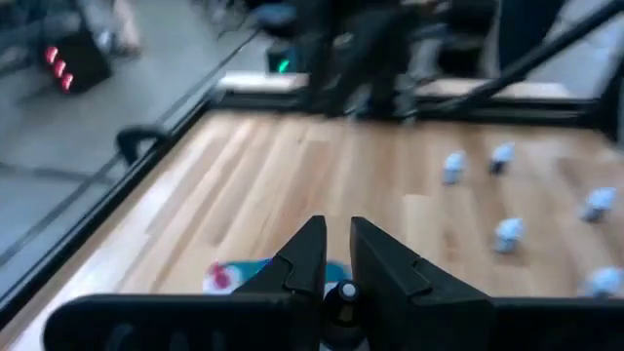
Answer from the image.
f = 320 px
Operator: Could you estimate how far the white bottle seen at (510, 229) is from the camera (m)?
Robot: The depth is 0.341 metres.
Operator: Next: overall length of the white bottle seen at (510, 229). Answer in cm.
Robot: Estimated 3.9 centimetres.
